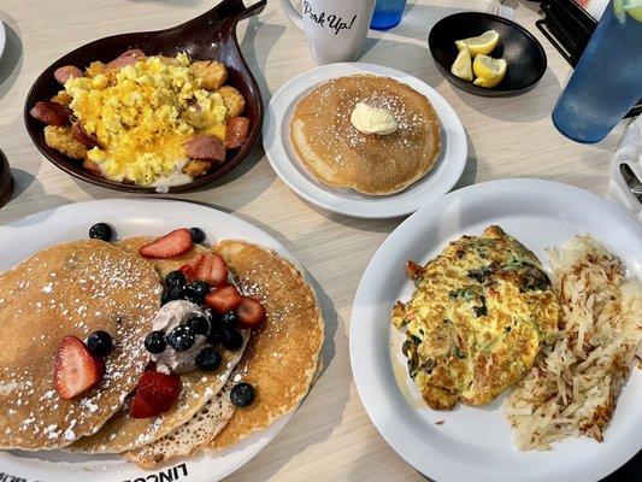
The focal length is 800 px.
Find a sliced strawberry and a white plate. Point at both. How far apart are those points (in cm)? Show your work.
Sliced strawberry: at (76, 368), depth ≈ 58.6 cm
White plate: at (352, 198), depth ≈ 71.5 cm
Gap in the image plane ≈ 24.6 cm
Depth gap = 71.5 - 58.6 = 12.9 cm
Total distance = √(gap in the image plane² + depth gap²) = √(24.6² + 12.9²) = 27.8 cm
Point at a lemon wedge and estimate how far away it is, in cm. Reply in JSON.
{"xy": [479, 42], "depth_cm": 82.4}
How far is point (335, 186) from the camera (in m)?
0.709
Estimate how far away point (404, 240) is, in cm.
68.6
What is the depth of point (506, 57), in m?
0.835
